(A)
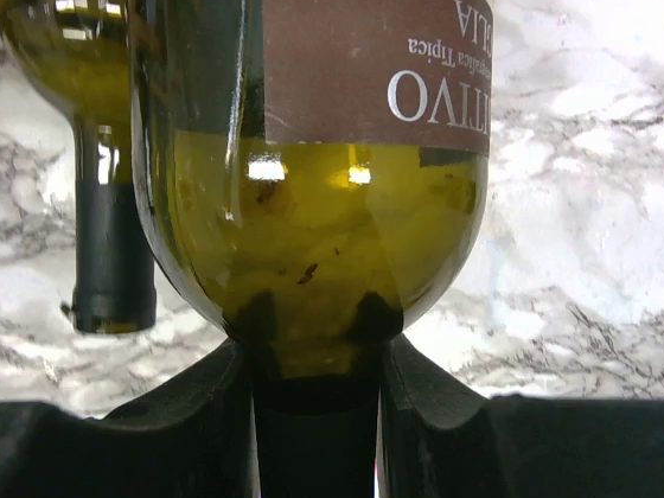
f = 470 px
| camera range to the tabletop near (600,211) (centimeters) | 26.5 |
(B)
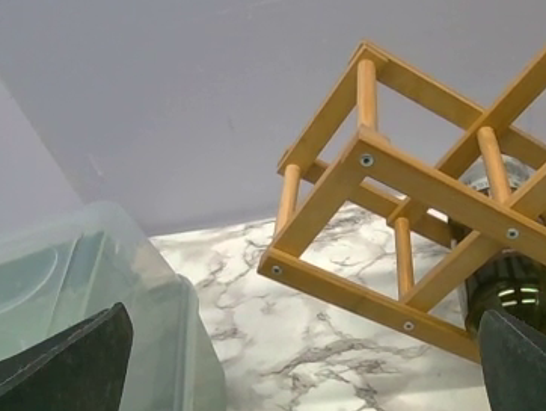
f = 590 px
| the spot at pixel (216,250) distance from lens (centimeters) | 69.3 |
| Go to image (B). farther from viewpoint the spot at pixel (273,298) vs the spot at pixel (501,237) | spot at pixel (273,298) |
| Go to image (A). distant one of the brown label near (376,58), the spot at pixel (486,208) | spot at pixel (486,208) |
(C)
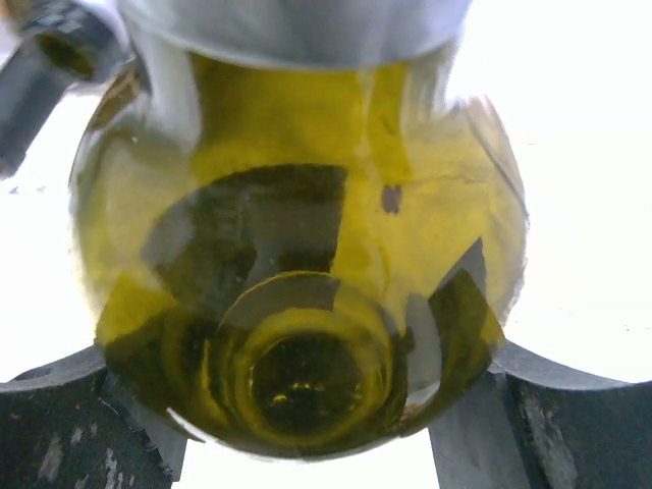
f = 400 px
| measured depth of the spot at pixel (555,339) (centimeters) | 25.5 |
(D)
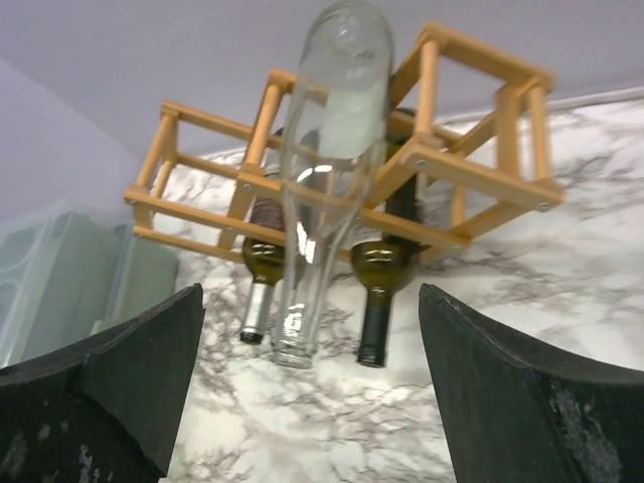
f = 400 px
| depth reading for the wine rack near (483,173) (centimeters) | 27.3 |
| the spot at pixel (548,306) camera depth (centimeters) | 40.5 |
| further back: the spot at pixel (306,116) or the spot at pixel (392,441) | spot at pixel (392,441) |
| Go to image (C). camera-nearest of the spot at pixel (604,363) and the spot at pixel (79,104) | spot at pixel (604,363) |
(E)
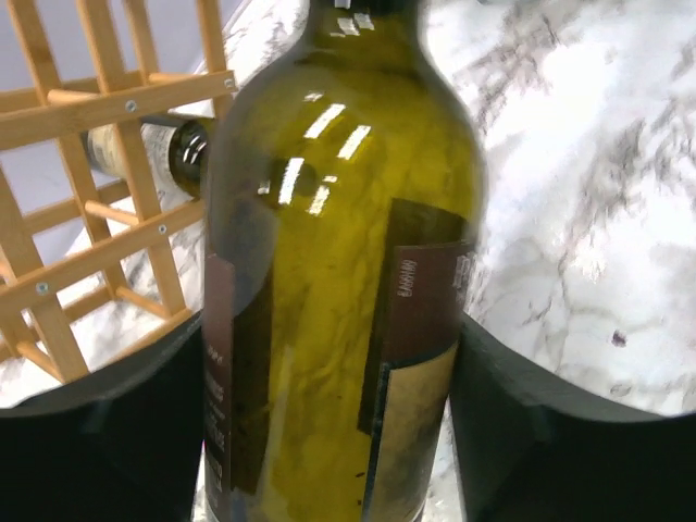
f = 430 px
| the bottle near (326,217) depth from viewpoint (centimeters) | 8.2 |
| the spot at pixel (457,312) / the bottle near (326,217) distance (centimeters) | 4.0 |
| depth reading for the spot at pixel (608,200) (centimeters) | 31.9 |
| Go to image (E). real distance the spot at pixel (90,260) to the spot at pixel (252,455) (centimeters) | 29.5 |
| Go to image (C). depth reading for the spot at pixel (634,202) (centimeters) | 30.4 |
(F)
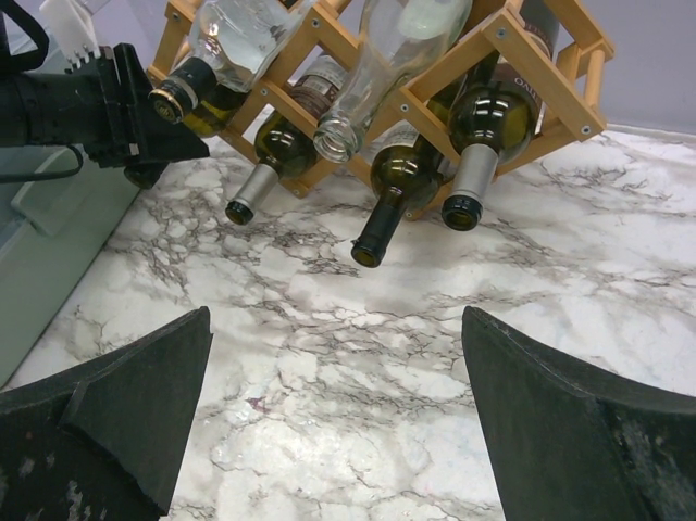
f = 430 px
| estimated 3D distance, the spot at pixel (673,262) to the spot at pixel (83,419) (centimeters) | 51.9 |
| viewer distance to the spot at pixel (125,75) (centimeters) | 36.3 |
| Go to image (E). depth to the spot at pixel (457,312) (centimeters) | 10.0 |
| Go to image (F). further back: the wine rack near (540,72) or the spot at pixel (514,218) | spot at pixel (514,218) |
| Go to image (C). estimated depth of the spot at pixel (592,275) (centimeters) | 27.6 |
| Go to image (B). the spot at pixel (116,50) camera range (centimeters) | 61.6 |
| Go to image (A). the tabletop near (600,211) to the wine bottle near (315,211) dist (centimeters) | 25.0 |
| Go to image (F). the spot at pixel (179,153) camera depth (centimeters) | 42.2 |
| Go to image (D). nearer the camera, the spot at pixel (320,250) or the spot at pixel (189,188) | spot at pixel (320,250) |
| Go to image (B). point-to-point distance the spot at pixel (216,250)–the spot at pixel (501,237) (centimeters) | 40.1 |
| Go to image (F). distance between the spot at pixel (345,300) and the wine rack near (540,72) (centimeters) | 27.5 |
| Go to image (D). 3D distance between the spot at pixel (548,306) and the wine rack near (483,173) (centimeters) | 21.3 |
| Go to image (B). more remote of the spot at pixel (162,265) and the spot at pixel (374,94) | spot at pixel (162,265) |
